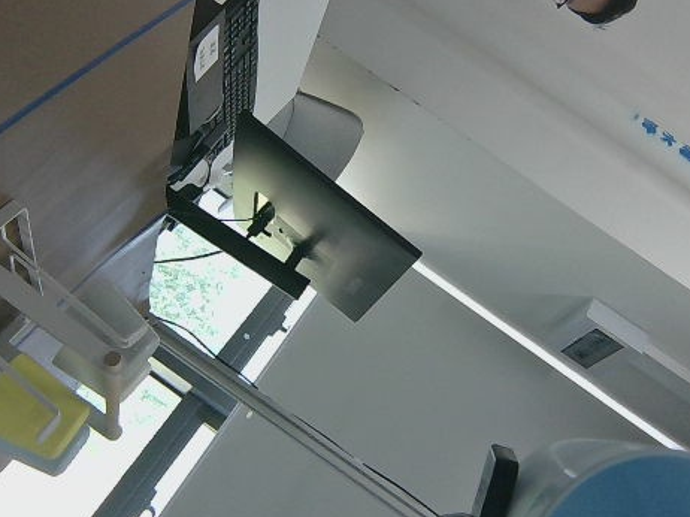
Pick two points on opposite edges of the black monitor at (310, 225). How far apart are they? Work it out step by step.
True size ~ 31.2 cm
Edge pixels: (234, 163), (388, 288)
Size in pixels = sqrt((388 - 234)**2 + (288 - 163)**2) = 198 px
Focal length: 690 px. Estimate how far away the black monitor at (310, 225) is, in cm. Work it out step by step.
Depth = focal length * true size / size in pixels = 690 * 31.2 / 198 = 108.7 cm
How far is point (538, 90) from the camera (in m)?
2.470
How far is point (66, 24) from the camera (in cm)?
53.4
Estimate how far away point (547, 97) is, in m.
2.472
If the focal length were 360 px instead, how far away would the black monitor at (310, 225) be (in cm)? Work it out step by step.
Depth = focal length * true size / size in pixels = 360 * 31.2 / 198 = 56.7 cm
